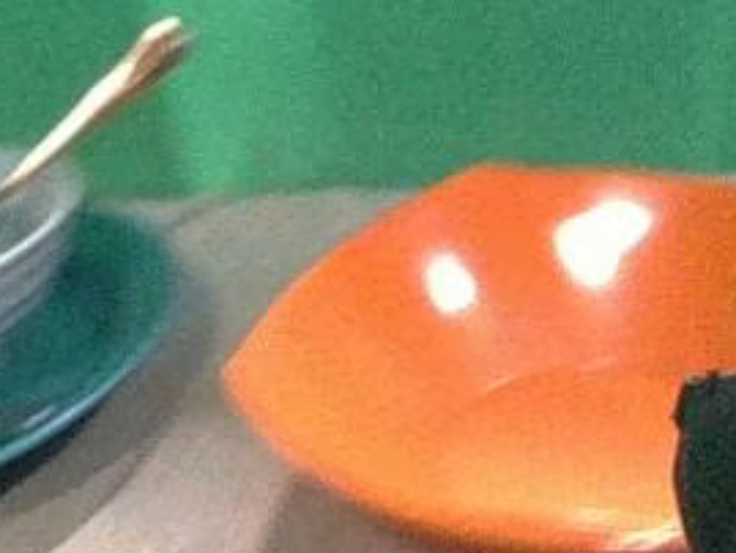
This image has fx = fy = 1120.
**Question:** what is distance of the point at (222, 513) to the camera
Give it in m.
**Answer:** Its depth is about 0.341 m.

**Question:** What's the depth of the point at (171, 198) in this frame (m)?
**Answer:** Its depth is about 0.548 m.

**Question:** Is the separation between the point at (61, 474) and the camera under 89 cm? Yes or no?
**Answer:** yes

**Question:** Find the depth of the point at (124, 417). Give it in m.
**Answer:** Around 0.387 m.

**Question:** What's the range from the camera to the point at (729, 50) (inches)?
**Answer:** Close to 18.6 in.

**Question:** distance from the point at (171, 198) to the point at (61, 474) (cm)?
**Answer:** 21.3 cm

